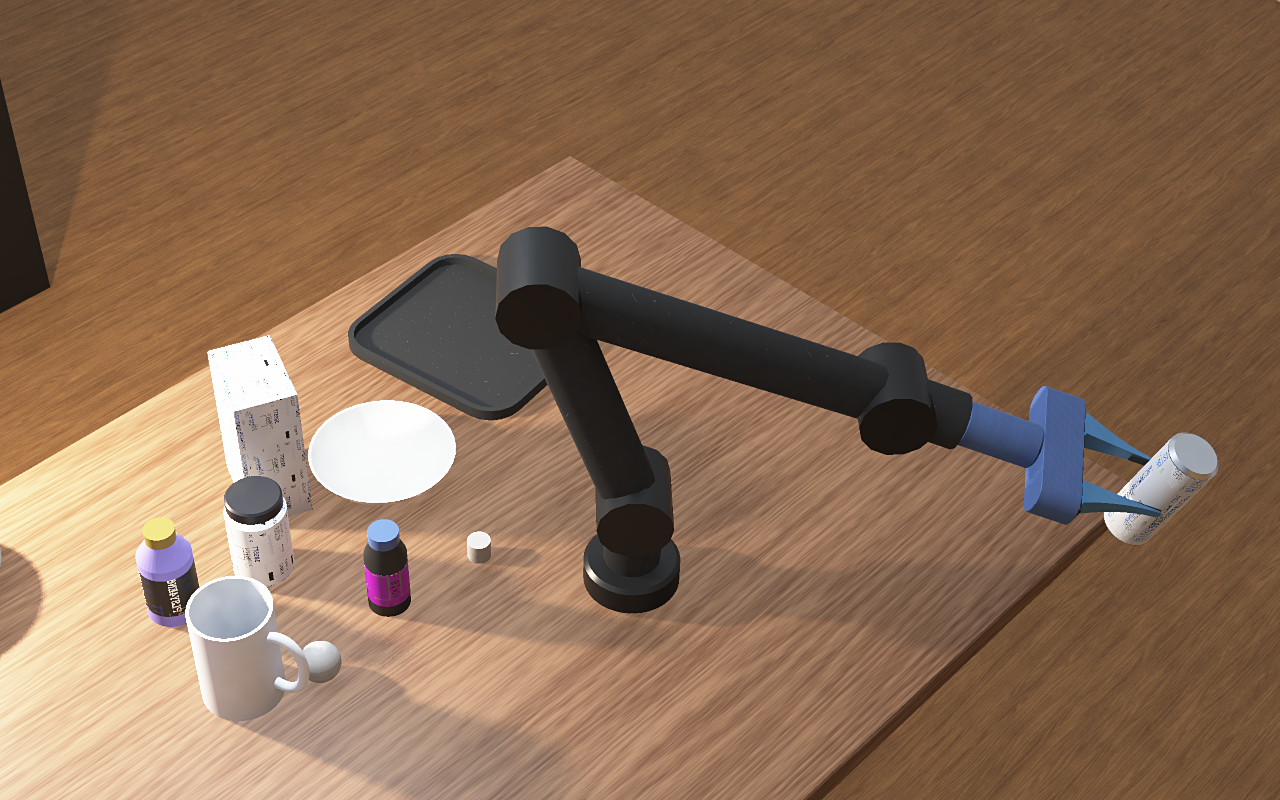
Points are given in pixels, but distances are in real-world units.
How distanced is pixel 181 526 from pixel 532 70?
208.4 cm

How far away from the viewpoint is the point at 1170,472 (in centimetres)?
177.0

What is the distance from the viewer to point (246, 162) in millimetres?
3568

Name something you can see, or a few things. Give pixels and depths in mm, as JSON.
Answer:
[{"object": "bowl", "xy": [382, 452], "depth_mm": 2005}, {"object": "ball", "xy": [322, 661], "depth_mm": 1753}]

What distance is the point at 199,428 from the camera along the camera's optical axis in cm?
203.0

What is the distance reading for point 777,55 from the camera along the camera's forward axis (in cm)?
389.6

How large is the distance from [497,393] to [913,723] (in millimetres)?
899

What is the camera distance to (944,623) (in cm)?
185.4

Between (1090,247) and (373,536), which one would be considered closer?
(373,536)

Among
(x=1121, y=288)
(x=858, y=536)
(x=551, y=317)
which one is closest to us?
(x=551, y=317)

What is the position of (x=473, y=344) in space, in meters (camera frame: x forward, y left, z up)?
(2.139, 0.190, 0.063)

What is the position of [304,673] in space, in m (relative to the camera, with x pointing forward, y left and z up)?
(1.708, 0.306, -0.249)

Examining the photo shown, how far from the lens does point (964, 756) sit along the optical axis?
2.590 meters

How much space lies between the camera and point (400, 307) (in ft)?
7.165

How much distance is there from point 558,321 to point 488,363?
526 mm

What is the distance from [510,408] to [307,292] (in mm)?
1330

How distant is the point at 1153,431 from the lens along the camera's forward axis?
3.084 meters

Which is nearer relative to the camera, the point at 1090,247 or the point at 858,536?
the point at 858,536
